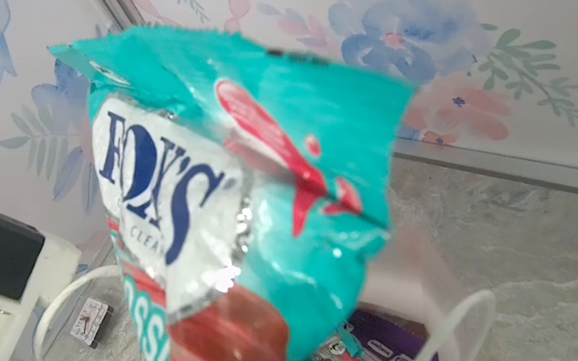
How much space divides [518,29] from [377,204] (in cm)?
45.8

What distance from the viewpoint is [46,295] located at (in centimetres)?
19.9

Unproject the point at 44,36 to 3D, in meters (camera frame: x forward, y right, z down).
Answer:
(0.581, -0.340, -0.189)

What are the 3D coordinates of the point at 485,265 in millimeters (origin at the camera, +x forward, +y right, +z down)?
(520, 187, 80)

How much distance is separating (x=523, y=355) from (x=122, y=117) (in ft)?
1.55

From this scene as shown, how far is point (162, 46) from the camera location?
0.282 feet

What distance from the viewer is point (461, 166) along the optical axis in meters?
0.60

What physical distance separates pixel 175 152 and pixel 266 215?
0.84 inches

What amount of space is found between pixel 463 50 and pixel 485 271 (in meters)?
0.21

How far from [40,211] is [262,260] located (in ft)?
2.17

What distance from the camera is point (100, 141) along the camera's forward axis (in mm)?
98

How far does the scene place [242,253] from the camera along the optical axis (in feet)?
0.24

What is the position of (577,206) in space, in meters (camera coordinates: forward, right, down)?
(0.530, 0.271, 0.024)

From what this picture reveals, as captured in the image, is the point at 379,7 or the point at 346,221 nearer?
the point at 346,221

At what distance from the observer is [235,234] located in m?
0.07

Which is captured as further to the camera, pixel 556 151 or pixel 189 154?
pixel 556 151

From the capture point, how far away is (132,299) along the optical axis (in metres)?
0.09

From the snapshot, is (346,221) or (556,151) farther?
(556,151)

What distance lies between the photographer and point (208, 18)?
627mm

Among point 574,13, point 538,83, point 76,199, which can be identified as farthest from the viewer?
point 76,199

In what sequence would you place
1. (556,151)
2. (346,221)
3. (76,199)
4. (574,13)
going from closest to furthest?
(346,221) → (574,13) → (556,151) → (76,199)

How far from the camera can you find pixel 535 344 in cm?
47.2

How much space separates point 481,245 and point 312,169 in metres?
0.50
